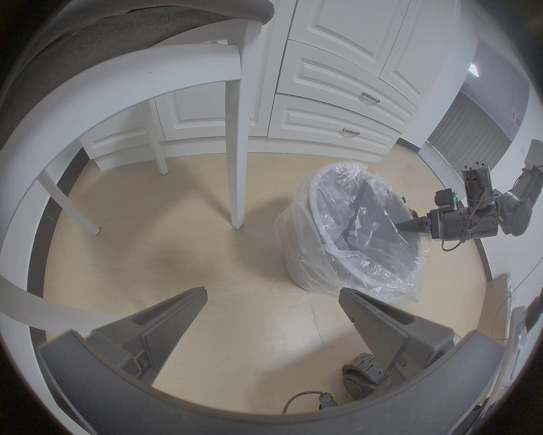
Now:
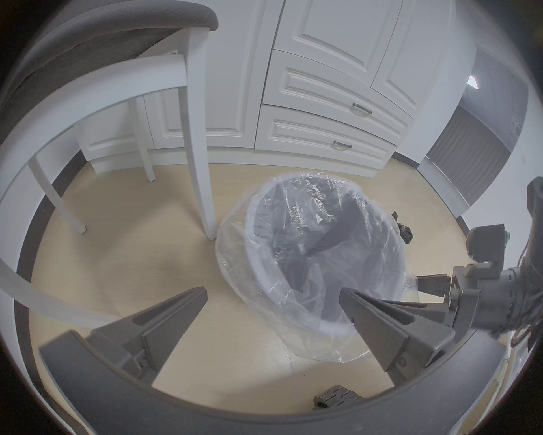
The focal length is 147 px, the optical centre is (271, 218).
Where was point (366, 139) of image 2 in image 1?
[373, 127]
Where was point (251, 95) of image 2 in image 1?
[265, 84]
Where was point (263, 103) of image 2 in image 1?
[277, 92]
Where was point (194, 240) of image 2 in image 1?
[220, 230]
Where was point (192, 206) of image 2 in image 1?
[212, 197]
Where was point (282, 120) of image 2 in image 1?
[295, 109]
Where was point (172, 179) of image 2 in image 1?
[186, 171]
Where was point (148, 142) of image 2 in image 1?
[158, 134]
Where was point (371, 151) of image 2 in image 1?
[377, 138]
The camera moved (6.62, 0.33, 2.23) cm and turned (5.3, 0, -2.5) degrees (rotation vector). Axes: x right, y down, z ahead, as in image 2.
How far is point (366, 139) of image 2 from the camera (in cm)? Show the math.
Same point in image 1: (373, 127)
Lens distortion: too large to triangulate
Depth by eye ≈ 58.6 cm
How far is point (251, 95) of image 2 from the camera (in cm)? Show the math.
Same point in image 1: (265, 84)
Lens distortion: too large to triangulate
Depth by eye ≈ 39.0 cm
